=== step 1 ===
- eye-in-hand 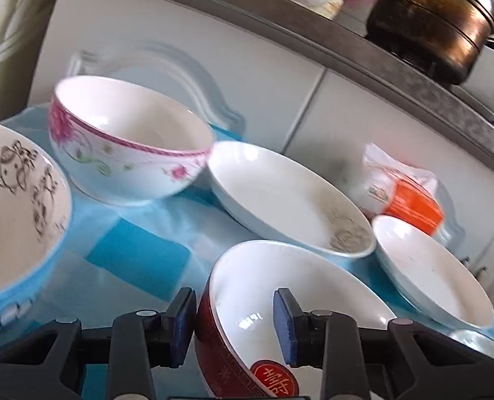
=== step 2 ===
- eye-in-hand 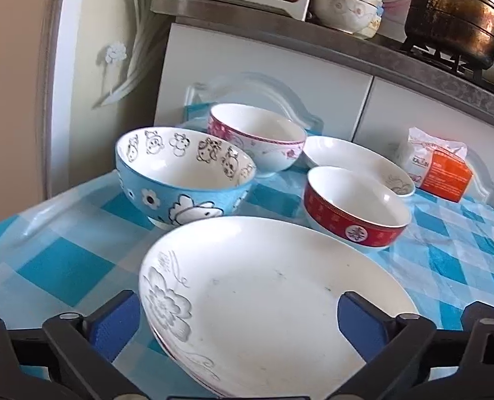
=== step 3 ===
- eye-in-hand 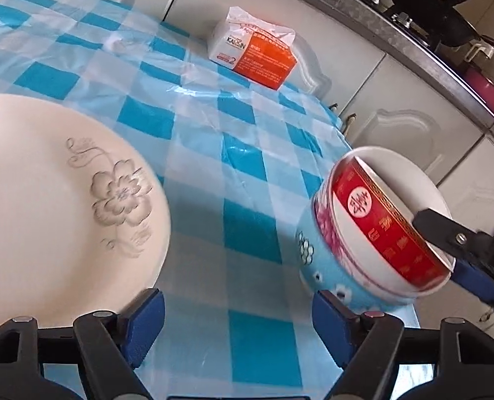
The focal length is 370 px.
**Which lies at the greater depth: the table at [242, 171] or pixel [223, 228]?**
It would be the table at [242, 171].

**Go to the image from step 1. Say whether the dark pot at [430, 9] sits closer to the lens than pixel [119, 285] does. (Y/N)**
N

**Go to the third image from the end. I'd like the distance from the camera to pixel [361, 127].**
I'd say 0.473m.

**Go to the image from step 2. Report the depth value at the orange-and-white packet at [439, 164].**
Depth: 0.546m.

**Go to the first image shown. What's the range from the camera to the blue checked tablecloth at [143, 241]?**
Estimated at 0.234m.

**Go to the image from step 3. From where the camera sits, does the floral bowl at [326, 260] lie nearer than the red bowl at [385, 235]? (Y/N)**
N

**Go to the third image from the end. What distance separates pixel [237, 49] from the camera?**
That's 0.446m.

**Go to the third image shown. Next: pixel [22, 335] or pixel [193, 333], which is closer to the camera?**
Pixel [22, 335] is closer to the camera.

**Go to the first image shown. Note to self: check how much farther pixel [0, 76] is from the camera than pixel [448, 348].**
Roughly 0.412m.

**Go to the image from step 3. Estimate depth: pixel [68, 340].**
Maybe 0.083m.

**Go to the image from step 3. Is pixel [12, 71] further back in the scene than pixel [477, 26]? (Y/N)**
N

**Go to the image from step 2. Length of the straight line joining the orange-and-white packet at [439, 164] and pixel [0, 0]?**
roughly 0.756m

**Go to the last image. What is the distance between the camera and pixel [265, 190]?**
Close to 0.363m.

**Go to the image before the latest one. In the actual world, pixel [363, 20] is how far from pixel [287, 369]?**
About 0.594m, straight-line.

